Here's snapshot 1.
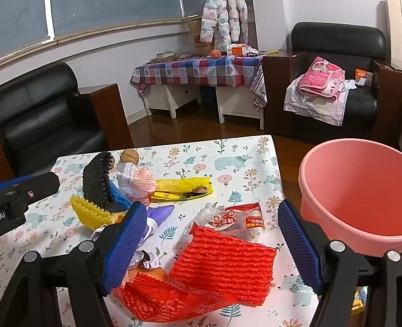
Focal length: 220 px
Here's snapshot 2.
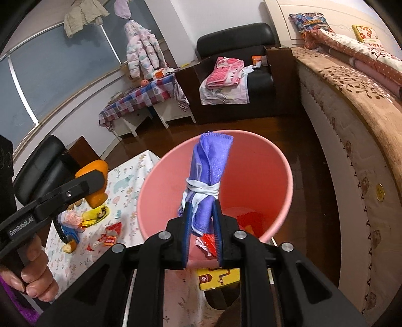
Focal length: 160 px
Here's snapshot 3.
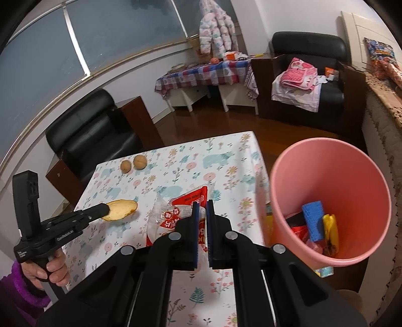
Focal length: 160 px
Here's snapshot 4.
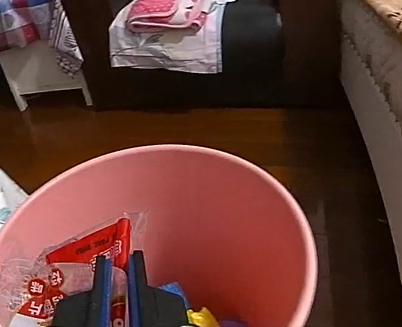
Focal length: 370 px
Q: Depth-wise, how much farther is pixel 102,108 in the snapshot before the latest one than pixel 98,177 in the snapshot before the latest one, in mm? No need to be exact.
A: About 761 mm.
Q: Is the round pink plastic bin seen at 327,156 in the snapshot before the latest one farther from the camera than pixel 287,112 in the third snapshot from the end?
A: No.
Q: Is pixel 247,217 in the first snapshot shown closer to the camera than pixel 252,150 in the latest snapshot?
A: Yes.
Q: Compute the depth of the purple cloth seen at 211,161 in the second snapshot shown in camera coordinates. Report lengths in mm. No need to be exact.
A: About 135 mm.
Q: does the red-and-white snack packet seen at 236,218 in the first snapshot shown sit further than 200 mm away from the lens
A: Yes.
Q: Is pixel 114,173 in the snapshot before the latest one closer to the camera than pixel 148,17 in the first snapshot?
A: Yes.
